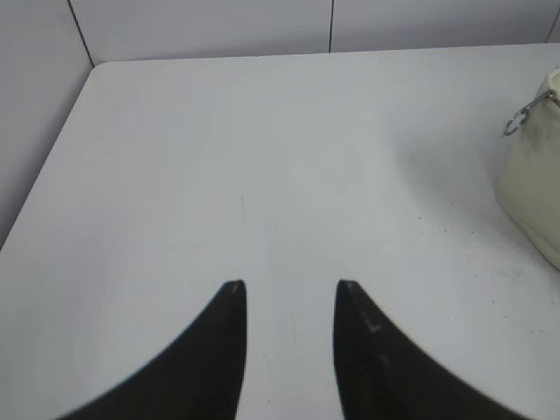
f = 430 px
Nearer to camera: the spot at column 93, row 56, or the spot at column 227, row 301? -> the spot at column 227, row 301
what's the real distance the spot at column 417, row 42 to the spot at column 490, row 271 -> 46 centimeters
Find the real distance, not the image one, between the spot at column 179, row 343 and the spot at column 93, row 56. -> 72 centimeters
What's the depth to the spot at column 441, row 387? -> 7 centimeters
